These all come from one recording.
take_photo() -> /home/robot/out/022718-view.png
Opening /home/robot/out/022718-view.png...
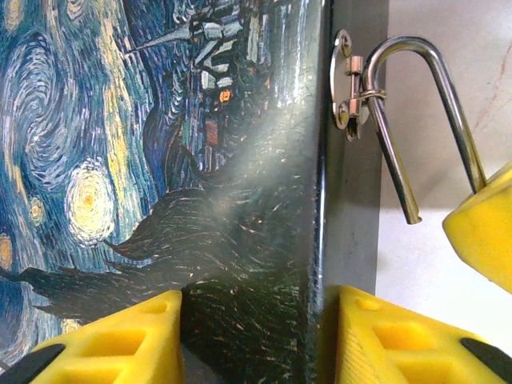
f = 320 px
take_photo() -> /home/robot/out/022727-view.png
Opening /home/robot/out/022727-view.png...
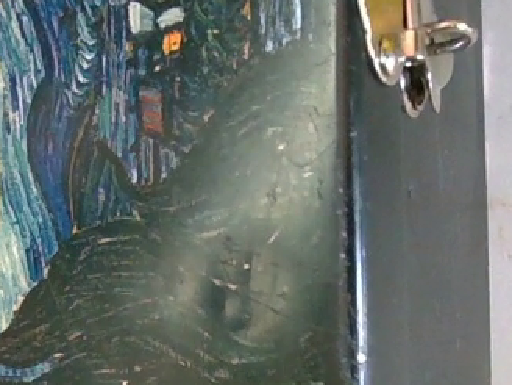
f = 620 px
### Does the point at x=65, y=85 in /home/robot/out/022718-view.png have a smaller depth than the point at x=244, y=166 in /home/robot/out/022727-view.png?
no

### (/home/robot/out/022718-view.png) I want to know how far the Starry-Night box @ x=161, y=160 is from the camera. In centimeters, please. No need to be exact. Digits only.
9

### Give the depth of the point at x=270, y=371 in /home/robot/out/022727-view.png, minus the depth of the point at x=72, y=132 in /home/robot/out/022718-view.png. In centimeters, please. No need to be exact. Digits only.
-4

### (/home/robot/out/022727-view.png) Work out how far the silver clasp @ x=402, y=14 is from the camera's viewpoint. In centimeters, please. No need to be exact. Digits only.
8

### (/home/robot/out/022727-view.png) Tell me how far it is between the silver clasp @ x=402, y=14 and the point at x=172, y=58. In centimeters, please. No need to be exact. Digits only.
3

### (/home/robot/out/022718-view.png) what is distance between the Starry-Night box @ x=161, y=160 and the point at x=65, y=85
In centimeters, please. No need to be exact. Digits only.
6

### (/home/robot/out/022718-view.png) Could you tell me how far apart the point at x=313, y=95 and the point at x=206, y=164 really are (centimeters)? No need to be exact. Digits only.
3

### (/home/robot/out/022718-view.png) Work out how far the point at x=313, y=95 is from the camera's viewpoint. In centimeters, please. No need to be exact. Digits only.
7

